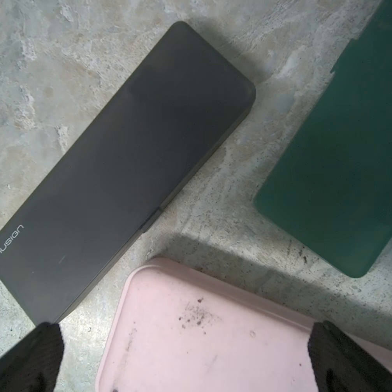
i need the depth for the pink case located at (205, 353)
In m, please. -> 0.145 m
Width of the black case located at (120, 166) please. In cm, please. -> 7.1 cm
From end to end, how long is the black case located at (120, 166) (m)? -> 0.195 m
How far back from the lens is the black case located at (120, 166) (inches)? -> 6.6 in
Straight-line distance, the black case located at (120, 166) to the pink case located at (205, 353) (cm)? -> 11.3 cm
